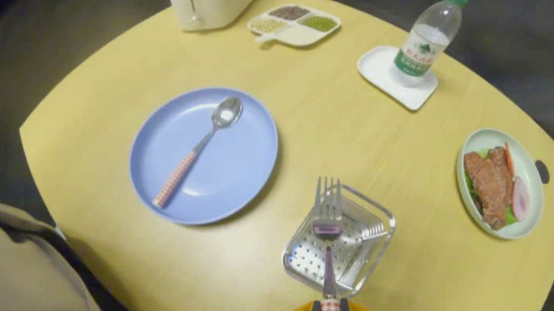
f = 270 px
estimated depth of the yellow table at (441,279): 26.2 centimetres
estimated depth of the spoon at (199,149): 35.6 centimetres
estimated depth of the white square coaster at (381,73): 41.7 centimetres
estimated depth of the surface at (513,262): 25.4 centimetres
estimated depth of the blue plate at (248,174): 33.5 centimetres
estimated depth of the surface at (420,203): 31.4 centimetres
